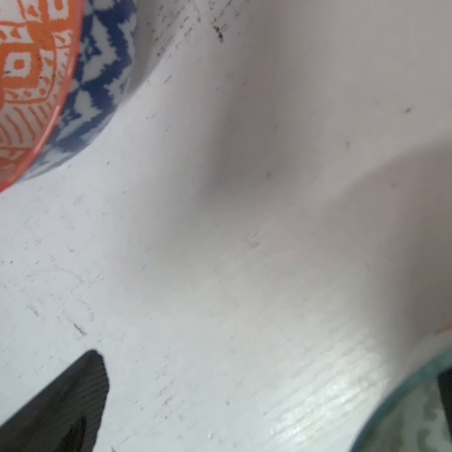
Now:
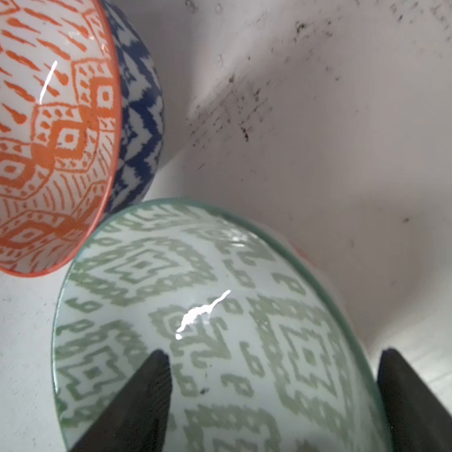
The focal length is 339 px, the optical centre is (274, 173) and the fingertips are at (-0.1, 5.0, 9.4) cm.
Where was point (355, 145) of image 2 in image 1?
[347, 31]
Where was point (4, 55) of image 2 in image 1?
out of view
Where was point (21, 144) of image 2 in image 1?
out of view
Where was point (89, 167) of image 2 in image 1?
[48, 94]
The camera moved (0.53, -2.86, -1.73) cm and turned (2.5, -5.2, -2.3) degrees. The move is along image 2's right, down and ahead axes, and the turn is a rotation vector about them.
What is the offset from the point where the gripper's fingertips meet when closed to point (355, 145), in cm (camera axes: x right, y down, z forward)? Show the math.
In image 1: (347, 31)
Lens distortion: small
Without the rotation = (347, 31) rotated by (-2.5, 5.2, 2.3) degrees = (384, 49)
Disparity in y = 49 - 145 = -96 px
Pixels from centre = 49 - 173 = -124 px
Depth = (focal length · move down - pixels from centre · move ahead) / disparity = (339 · (-2.86) - (-124) · (-1.73)) / (-96) = (-969.54 - 214.52) / (-96) = -1184.06 / (-96) = 12.3 cm
Right of the camera = (x - centre x) · depth / focal length = (355 - 274) · 12.3 / 339 = 2.9 cm
Down from the camera = (y - centre y) · depth / focal length = (145 - 173) · 12.3 / 339 = -1.0 cm
Offset = (right, down, depth) - fingertips = (2.9, -1.0, 12.3) - (-0.1, 5.0, 9.4) = (3.0, -6.0, 2.9) cm
Would closing now pinch that exact spot? no
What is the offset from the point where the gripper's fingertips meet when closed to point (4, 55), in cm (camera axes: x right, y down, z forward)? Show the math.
In image 1: out of view, so can't triangulate
Depth by eye ≈ 16.0 cm
Right of the camera ≈ -12.8 cm
Down from the camera ≈ -5.3 cm
Offset = (right, down, depth) - fingertips = (-12.8, -5.3, 16.0) - (-0.1, 5.0, 9.4) = (-12.7, -10.3, 6.6) cm
Would closing now pinch that exact spot? no
